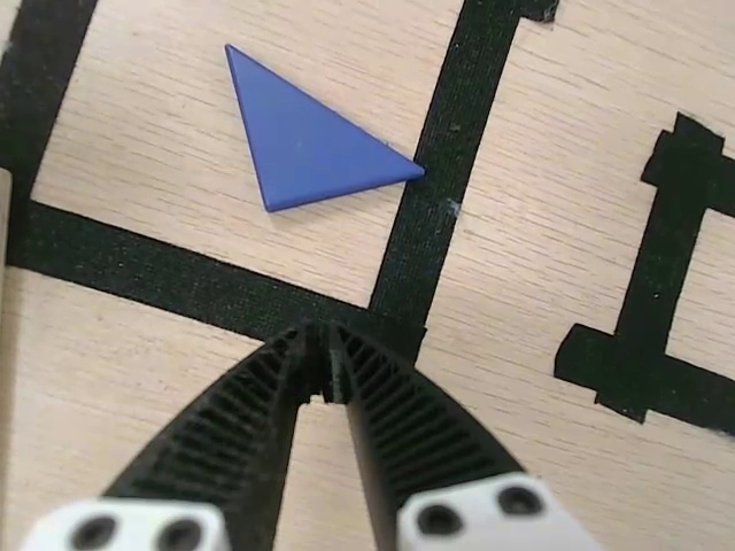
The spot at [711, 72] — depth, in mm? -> 173 millimeters
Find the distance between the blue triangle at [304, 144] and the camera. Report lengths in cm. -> 14.7 centimeters
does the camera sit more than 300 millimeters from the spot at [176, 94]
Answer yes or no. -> no
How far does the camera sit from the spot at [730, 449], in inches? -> 6.8 inches
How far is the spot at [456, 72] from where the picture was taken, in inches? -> 6.4 inches
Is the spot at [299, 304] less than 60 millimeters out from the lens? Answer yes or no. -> no
